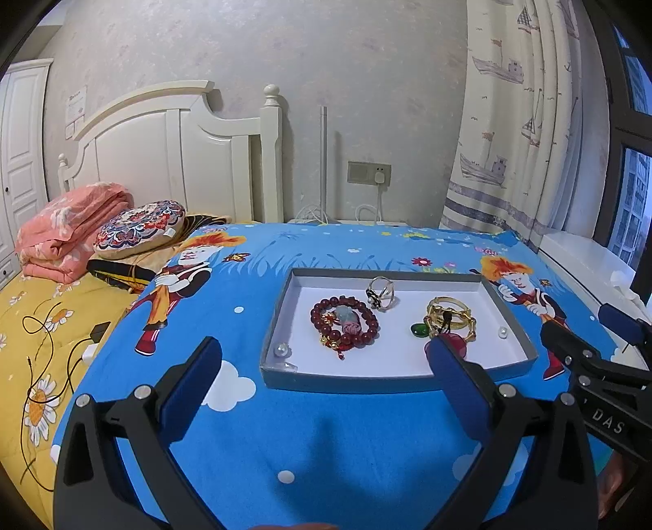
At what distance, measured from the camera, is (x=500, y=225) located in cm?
66.7

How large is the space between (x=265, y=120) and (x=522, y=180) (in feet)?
2.887

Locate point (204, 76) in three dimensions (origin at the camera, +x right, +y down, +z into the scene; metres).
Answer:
(-0.511, -0.814, 0.743)

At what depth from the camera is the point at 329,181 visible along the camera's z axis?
980 mm

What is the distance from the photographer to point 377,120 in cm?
85.2

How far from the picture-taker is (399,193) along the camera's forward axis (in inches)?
39.15

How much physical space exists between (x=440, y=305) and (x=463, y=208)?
538mm

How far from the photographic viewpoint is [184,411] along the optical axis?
0.068 metres

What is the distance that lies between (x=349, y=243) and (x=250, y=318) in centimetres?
26.2

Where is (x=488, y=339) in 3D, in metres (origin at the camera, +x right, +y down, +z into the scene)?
(0.205, 0.089, 0.259)

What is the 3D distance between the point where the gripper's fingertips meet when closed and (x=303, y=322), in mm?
167

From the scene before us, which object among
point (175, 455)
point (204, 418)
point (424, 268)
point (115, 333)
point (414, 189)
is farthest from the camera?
point (414, 189)

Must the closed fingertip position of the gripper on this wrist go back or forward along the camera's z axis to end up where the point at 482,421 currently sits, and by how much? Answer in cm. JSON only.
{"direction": "back", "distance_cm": 7.3}

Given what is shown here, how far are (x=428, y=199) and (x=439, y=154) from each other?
207mm

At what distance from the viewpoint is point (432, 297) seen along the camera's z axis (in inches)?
13.20

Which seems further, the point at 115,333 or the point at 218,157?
the point at 218,157

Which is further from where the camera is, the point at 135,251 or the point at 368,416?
the point at 135,251

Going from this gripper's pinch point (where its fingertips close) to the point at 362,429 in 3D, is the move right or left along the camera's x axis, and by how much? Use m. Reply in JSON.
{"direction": "right", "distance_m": 0.032}

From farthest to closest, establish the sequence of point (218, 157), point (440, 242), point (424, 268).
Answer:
1. point (218, 157)
2. point (440, 242)
3. point (424, 268)

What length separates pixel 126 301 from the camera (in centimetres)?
54.8

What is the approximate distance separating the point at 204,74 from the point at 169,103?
0.194 metres

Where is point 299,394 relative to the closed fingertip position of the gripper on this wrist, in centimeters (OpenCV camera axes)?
(-2.4, 8.1, 8.1)

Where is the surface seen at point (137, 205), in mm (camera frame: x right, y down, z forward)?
(-943, -315, 980)

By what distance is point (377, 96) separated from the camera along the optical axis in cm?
80.1

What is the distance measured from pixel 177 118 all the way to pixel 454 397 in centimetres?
119.7

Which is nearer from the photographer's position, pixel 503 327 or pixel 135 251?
pixel 503 327

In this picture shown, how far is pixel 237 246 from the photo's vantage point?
45.4 centimetres
